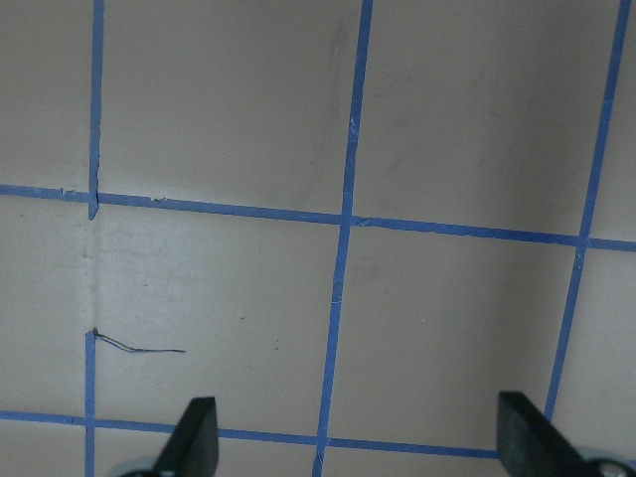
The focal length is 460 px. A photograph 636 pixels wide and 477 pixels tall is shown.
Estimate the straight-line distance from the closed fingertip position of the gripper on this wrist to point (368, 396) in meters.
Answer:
0.346

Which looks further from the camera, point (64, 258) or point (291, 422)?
point (291, 422)

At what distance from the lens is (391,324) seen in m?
0.473

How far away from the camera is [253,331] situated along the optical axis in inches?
18.60

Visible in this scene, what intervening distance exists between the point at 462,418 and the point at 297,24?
0.431 m

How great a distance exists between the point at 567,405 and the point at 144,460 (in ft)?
1.506

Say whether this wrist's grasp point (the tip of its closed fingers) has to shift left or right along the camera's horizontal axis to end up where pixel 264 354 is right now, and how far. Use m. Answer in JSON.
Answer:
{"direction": "left", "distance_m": 0.068}

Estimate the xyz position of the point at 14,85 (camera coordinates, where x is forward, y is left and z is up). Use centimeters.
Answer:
(42.6, 28.3, 14.3)

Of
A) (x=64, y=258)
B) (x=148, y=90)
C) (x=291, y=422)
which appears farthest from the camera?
(x=291, y=422)

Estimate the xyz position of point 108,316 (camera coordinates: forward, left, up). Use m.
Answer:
(0.467, 0.213, -0.077)

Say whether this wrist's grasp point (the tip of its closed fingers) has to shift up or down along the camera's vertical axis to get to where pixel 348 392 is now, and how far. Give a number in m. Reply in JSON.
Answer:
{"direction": "down", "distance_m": 0.102}

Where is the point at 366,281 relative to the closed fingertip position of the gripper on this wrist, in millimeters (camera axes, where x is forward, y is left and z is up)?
(304, -35, 16)

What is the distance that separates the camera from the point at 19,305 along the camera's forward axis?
1.522 feet

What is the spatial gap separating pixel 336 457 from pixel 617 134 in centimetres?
43.5

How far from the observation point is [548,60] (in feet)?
1.402

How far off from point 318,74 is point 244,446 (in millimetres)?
391

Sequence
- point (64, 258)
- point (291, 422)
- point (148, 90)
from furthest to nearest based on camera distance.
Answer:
point (291, 422), point (64, 258), point (148, 90)

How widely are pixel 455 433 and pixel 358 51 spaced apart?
1.329 feet

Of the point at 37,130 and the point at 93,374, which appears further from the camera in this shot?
the point at 93,374

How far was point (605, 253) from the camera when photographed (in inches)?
18.19

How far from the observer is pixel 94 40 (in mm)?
419

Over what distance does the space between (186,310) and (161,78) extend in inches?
8.88

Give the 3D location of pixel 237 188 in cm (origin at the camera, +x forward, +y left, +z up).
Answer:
(44.6, 7.9, 5.0)

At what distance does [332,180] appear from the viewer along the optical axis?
446 millimetres

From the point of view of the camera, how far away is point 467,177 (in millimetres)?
447

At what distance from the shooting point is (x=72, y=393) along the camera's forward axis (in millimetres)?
482
